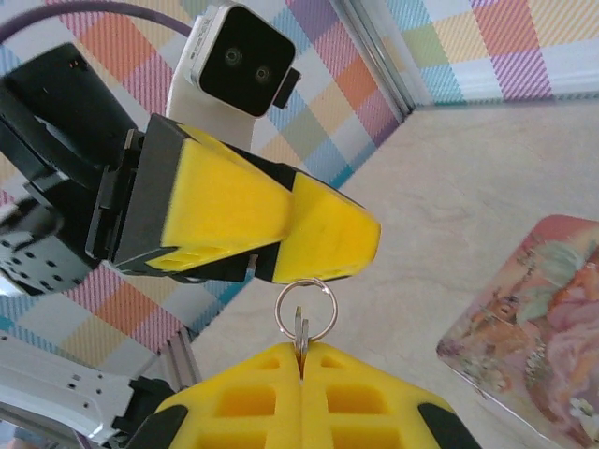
[request] Would you say the spot at column 570, row 66 or the spot at column 391, row 391 is farther from the camera?
[reply] The spot at column 570, row 66
